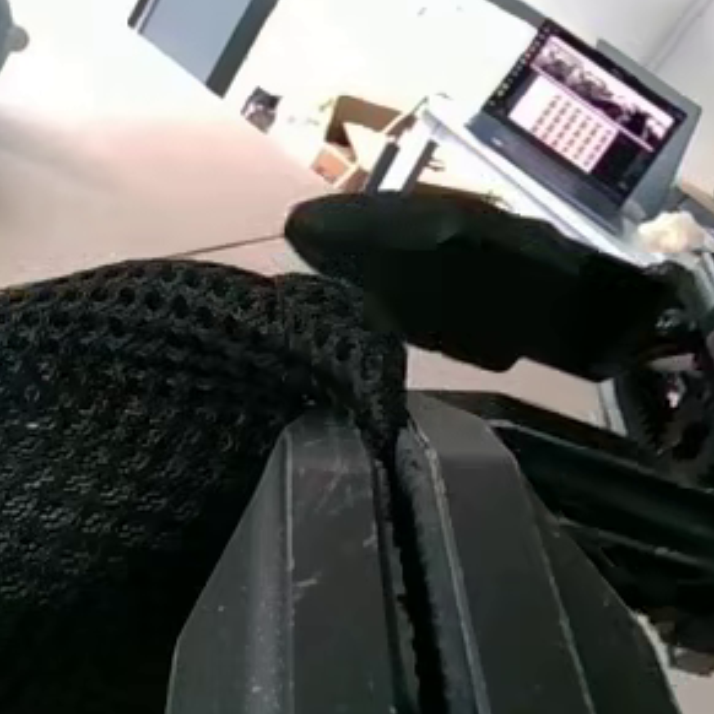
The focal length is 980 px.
**Question:** For my lab report, what is the width of the laptop, in inches? Round it. Number only.
**Answer:** 8

**Question:** the depth at the laptop, in inches? Round it. Number only.
**Answer:** 42

